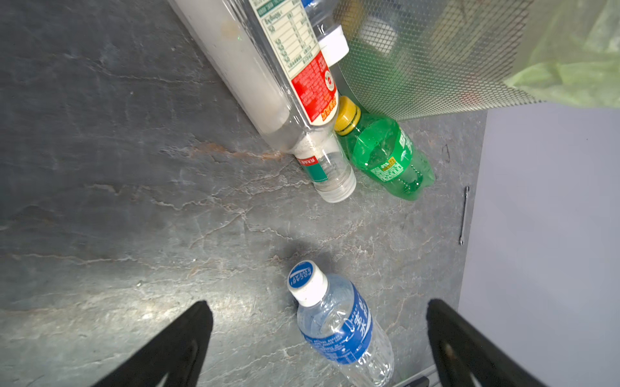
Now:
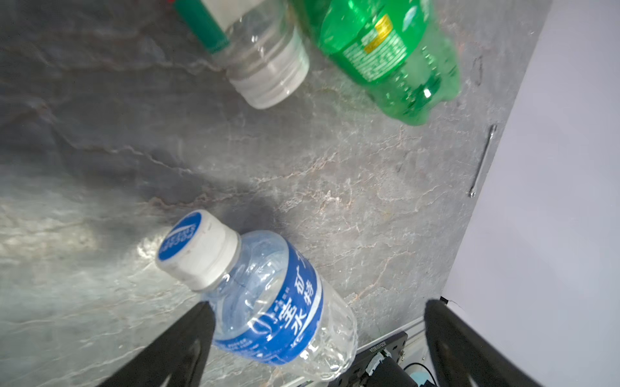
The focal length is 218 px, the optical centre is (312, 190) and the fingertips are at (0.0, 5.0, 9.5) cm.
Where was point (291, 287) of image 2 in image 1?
[358, 305]
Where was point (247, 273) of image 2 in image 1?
[332, 298]
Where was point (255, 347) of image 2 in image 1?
[343, 342]
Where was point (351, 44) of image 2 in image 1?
[375, 167]
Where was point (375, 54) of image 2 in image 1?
[388, 171]
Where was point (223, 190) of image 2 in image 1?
[305, 249]
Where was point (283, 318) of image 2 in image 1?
[356, 323]
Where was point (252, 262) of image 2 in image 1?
[334, 291]
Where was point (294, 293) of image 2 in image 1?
[359, 309]
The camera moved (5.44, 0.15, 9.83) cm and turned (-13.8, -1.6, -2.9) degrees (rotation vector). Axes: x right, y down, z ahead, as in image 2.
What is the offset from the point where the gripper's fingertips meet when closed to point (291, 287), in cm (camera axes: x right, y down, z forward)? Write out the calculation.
In image 1: (358, 305)
Lens distortion: small
With the camera's turn undone = (358, 305) rotated by (13.8, 1.6, 2.9) degrees = (356, 247)
Parallax in x = 356 - 291 = 65 px
Pixels from centre = 356 - 312 = 44 px
Depth = (focal length × move right - pixels from centre × move ahead) / parallax = (218 × 5.44 - 44 × 9.83) / 65 = (1185.92 - 432.52) / 65 = 753.4 / 65 = 11.6 cm
Right of the camera ≈ -1.1 cm
Down from the camera ≈ 4.8 cm
From the fingertips = (right, down, depth) - fingertips = (-1.1, 4.8, 11.6) - (0.0, 5.0, 9.5) = (-1.1, -0.2, 2.1) cm
Between the fingers? no
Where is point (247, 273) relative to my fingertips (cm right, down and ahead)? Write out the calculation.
In image 1: (332, 298)
Lens distortion: small
With the camera's turn undone = (332, 298) rotated by (13.8, 1.6, 2.9) degrees = (332, 240)
Parallax in x = 332 - 247 = 85 px
Pixels from centre = 332 - 312 = 20 px
Depth = (focal length × move right - pixels from centre × move ahead) / parallax = (218 × 5.44 - 20 × 9.83) / 85 = (1185.92 - 196.6) / 85 = 989.32 / 85 = 11.6 cm
Right of the camera ≈ -3.5 cm
Down from the camera ≈ 4.2 cm
From the fingertips = (right, down, depth) - fingertips = (-3.5, 4.2, 11.6) - (0.0, 5.0, 9.5) = (-3.5, -0.8, 2.1) cm
Between the fingers? no
